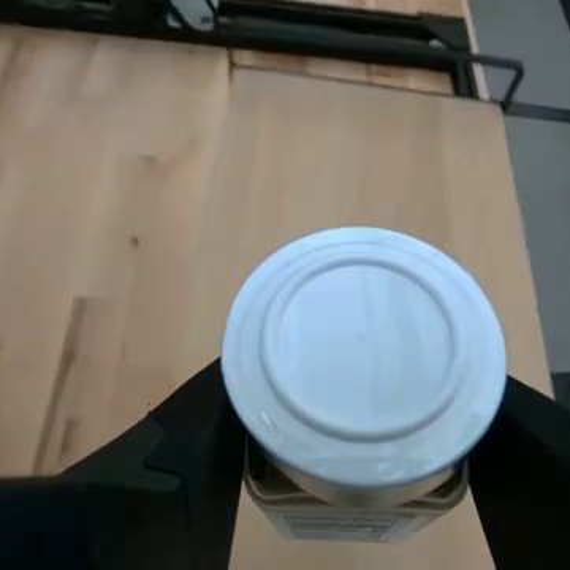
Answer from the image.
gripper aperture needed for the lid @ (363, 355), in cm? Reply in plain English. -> For the lid @ (363, 355), the width is 4.4 cm.
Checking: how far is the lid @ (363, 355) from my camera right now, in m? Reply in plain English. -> The depth of the lid @ (363, 355) is 0.080 m.
